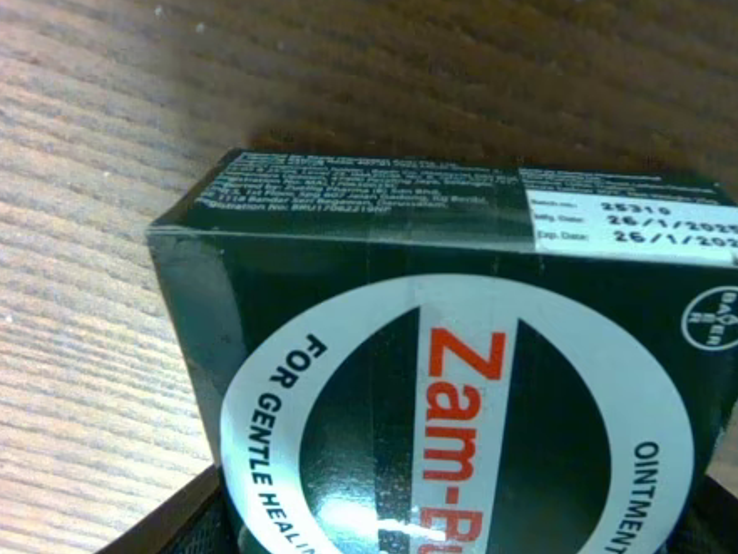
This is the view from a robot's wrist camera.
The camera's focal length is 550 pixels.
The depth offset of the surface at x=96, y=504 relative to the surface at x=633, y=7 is 6 cm.
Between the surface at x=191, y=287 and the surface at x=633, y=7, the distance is 6 cm.
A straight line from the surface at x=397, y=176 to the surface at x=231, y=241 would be 2 cm long.
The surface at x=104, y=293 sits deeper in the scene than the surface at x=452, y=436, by 3 cm.
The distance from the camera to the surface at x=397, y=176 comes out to 7 cm.
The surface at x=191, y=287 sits 6 cm from the camera.
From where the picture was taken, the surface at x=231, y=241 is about 5 cm away.
